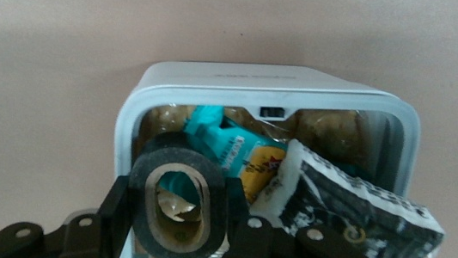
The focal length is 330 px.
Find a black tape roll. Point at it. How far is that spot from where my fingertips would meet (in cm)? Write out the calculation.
Where the fingertips would meet: pixel (178, 209), depth ≈ 16.4 cm
Black tape roll: pixel (174, 242), depth ≈ 15.2 cm
Ahead = object depth − fingertip depth = 15.2 − 16.4 = -1.2 cm
Right of the fingertips ≈ -0.1 cm
Down from the fingertips ≈ 1.1 cm
Straight-line distance = √(ahead² + right² + down²) = √((-1.2)² + (-0.1)² + 1.1²) = 1.6 cm
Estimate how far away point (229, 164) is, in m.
0.169
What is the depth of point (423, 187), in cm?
30.5
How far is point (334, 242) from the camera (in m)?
0.105
